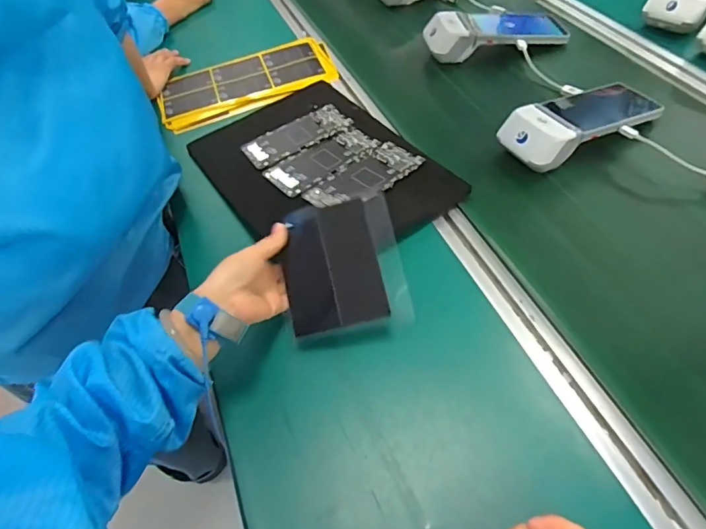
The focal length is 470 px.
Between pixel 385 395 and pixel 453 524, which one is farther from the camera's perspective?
pixel 385 395

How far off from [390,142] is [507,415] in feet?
1.279

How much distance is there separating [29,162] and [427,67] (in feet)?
2.022

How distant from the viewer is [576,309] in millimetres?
504

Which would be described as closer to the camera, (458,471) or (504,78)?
(458,471)

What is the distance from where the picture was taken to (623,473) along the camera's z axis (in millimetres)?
400

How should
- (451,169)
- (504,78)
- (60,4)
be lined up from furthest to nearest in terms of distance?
1. (504,78)
2. (451,169)
3. (60,4)

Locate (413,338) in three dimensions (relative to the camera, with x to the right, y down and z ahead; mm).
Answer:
(60, 73, 467)

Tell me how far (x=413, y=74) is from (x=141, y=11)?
54.1 cm

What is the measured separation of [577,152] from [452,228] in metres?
0.209

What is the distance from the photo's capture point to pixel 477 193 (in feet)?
1.965

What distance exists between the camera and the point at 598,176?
614mm

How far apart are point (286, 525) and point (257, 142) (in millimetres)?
503

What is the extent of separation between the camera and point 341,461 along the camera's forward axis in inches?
17.06

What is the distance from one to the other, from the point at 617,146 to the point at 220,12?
0.823m

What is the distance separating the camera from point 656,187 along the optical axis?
1.974 feet

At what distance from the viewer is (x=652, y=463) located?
1.321 ft

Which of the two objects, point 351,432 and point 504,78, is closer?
point 351,432

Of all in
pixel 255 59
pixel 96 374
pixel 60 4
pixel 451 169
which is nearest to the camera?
pixel 96 374

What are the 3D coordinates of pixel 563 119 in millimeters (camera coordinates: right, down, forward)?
(262, -180, 601)

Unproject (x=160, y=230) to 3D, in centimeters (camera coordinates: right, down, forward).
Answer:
(-24.7, -4.4, 60.4)

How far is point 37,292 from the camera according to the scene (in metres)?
0.527

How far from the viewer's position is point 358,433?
44.3cm
